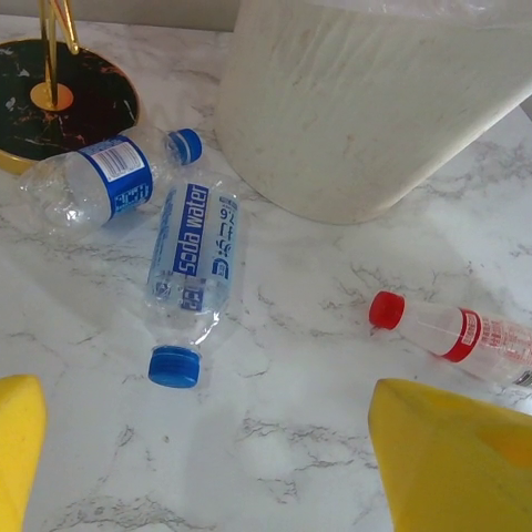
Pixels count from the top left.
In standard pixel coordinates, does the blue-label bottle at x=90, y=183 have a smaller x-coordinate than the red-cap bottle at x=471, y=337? yes
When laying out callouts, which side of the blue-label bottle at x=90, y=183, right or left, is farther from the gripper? left
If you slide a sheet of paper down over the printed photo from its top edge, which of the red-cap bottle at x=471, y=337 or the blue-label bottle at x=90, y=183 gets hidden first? the blue-label bottle
